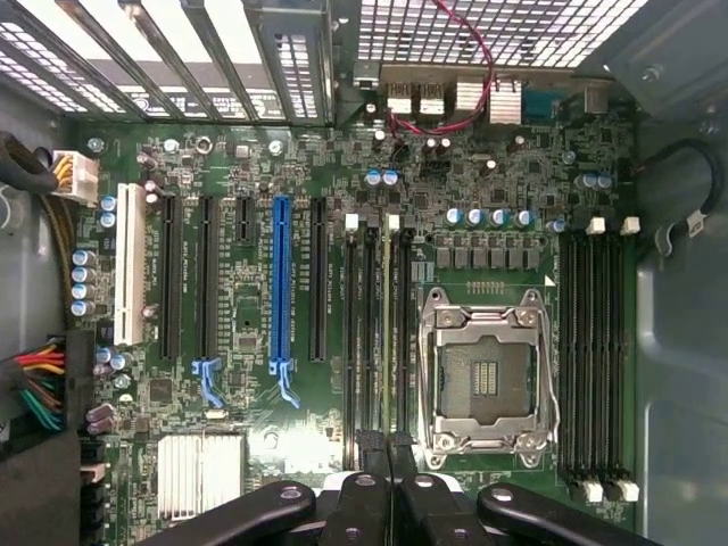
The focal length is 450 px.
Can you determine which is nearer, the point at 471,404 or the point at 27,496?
the point at 27,496

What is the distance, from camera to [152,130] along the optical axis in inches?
9.92

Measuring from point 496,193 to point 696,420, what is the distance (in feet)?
0.504

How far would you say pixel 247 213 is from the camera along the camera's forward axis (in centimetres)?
24.6

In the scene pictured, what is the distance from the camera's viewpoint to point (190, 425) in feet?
0.816

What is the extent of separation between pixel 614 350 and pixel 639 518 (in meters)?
0.098

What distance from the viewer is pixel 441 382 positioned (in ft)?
0.830

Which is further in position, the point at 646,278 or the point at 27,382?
the point at 646,278

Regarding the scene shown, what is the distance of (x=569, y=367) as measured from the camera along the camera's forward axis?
25.6cm

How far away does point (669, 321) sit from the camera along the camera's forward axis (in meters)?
0.242

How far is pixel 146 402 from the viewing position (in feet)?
0.813

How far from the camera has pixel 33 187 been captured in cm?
19.8

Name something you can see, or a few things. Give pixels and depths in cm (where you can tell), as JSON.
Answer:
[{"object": "socket", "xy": [487, 374], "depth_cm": 25.4}, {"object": "ram", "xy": [386, 330]}]

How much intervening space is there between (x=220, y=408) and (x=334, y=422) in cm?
6.5

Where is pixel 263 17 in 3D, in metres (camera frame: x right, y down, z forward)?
(-0.034, -0.089, 0.151)

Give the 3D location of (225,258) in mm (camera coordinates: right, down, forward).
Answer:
(-77, -11, 252)

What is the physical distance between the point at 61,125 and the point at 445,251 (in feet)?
0.731
